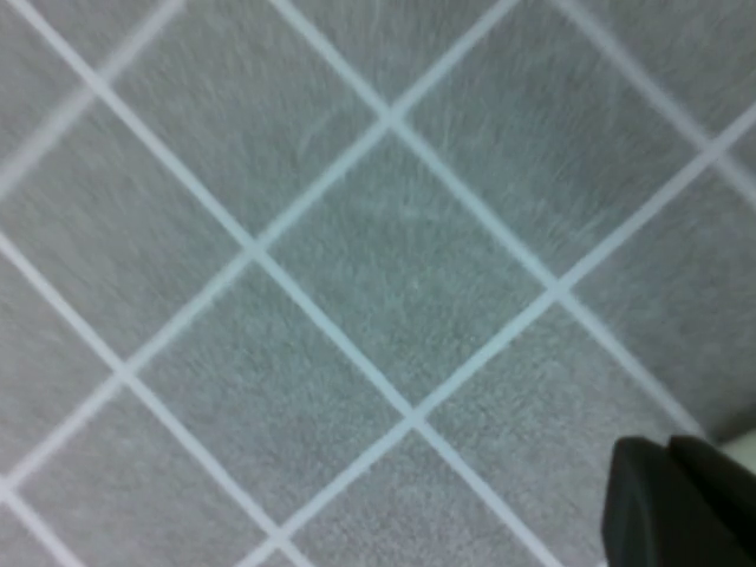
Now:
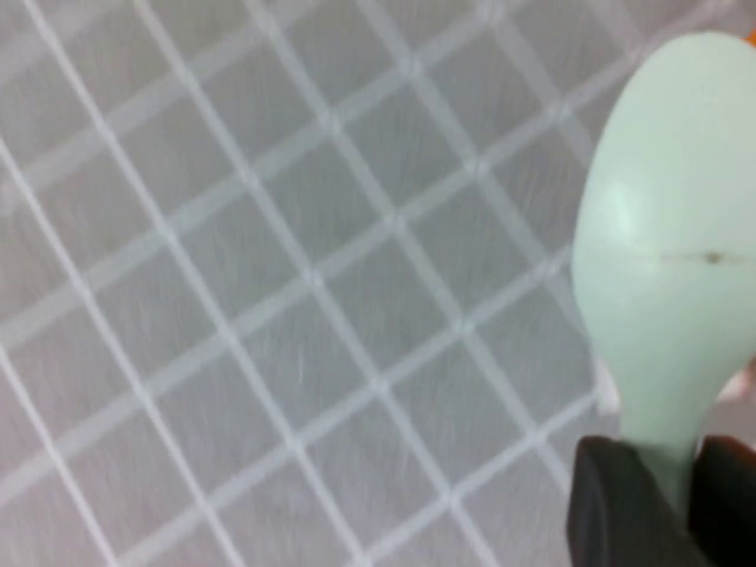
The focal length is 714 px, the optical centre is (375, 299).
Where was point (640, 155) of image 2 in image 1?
out of view
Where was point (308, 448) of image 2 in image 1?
[418, 131]
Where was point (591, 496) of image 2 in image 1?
on the gripper
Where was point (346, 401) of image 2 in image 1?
[474, 27]
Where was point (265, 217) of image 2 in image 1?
out of view
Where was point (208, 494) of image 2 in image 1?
[257, 243]
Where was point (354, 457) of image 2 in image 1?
[507, 131]
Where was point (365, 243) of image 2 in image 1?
out of view
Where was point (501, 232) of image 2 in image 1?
out of view
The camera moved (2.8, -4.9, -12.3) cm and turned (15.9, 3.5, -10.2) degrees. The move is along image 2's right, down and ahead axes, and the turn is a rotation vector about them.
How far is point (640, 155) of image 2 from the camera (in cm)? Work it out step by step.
Match in image 1: out of view, so can't triangulate
Depth ≈ 11.5 cm
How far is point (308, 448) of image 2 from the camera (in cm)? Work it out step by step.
Match in image 1: (418, 131)
Lens distortion: small
Without the rotation = (418, 131) rotated by (-15.9, -3.5, 10.2) degrees = (385, 337)
Parallax in y = 337 - 448 = -111 px
Pixels from centre = 337 - 299 = 38 px
Depth = (focal length × move down - pixels from centre × move ahead) / parallax = (714 × (-4.9) - 38 × (-12.3)) / (-111) = (-3498.6 - (-467.4)) / (-111) = -3031.2 / (-111) = 27.3 cm
